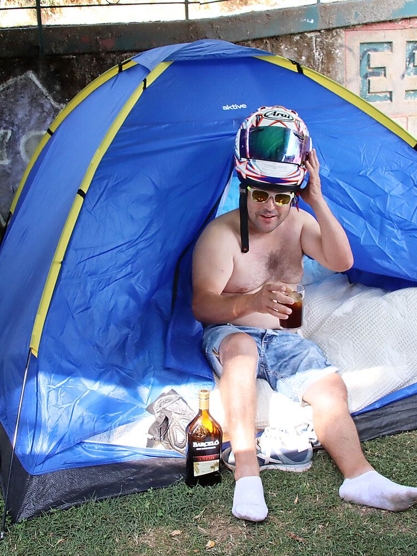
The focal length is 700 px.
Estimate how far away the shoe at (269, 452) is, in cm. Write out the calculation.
Opposite edges: (222, 448), (313, 450)
True size across the view: about 30.5 cm
Size in the image = sqrt((313 - 222)^2 + (450 - 448)^2) = 91 px
Distance from the camera = focal length * true size / size in the image = 700 * 30.5 / 91 = 234.6 cm
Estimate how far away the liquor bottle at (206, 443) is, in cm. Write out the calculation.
Opposite edges: (205, 389), (203, 485)
True size across the view: about 30.6 cm
Size in the image = sqrt((205 - 203)^2 + (485 - 389)^2) = 96 px
Distance from the camera = focal length * true size / size in the image = 700 * 30.6 / 96 = 223.1 cm
